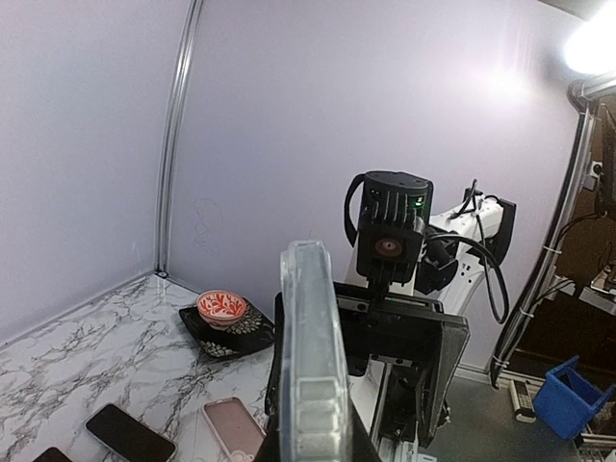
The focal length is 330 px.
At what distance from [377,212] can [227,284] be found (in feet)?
2.628

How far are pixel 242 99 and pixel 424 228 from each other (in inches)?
28.95

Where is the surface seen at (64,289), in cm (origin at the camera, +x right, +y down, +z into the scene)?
(-59.5, 12.3, 61.0)

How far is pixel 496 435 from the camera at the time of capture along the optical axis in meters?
0.517

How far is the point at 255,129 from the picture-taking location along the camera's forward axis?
0.781 metres

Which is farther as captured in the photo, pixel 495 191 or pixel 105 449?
pixel 495 191

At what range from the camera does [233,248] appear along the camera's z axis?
87.9cm

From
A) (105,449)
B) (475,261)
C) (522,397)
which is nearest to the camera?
(105,449)

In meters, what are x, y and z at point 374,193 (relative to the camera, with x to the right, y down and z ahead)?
(0.034, -0.025, 0.181)

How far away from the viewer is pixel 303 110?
0.732 meters

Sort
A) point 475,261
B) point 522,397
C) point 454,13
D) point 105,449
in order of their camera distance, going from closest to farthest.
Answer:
point 105,449
point 475,261
point 454,13
point 522,397

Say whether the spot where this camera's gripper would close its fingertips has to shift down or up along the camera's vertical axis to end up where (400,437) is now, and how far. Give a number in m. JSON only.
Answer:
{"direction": "down", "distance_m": 0.305}

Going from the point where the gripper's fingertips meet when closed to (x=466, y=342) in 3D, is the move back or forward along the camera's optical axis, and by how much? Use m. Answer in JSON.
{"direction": "forward", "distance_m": 0.093}

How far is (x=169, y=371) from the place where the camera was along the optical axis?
1.819 ft

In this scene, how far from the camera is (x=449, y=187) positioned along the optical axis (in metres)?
0.672

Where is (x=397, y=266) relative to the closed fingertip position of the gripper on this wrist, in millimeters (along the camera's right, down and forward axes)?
(51, -36, 103)

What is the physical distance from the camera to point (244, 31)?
0.726 metres

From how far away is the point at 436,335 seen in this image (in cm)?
19.9

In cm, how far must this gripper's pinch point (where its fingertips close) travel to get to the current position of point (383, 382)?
63.0

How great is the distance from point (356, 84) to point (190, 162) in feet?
1.646

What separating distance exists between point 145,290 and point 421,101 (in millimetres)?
834

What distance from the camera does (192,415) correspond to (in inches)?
18.51

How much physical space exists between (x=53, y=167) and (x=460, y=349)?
0.759 meters

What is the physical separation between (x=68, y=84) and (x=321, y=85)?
57.3cm

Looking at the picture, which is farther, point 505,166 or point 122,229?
point 122,229

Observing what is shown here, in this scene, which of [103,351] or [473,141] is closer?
[103,351]

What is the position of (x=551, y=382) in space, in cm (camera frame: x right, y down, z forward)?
(53.7, 32.8, 55.1)
